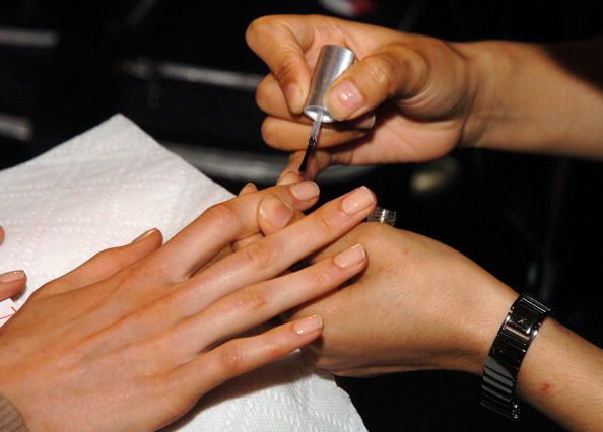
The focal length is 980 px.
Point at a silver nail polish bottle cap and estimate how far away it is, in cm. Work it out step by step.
Location: (326, 78)
Edges: (311, 118), (338, 45)
Apparent span = sqrt((338 - 311)**2 + (118 - 45)**2) = 78 px
Actual span ~ 3.2 cm
Depth = focal length * actual span / apparent span = 980 * 3.2 / 78 = 40.2 cm
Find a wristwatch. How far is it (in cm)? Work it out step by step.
Location: (511, 354)
Edges: (492, 410), (530, 295)
Apparent span = sqrt((530 - 492)**2 + (410 - 295)**2) = 121 px
Actual span ~ 4.6 cm
Depth = focal length * actual span / apparent span = 980 * 4.6 / 121 = 37.3 cm
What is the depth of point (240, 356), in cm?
34.6
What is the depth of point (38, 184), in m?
0.423
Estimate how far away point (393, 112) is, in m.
0.458
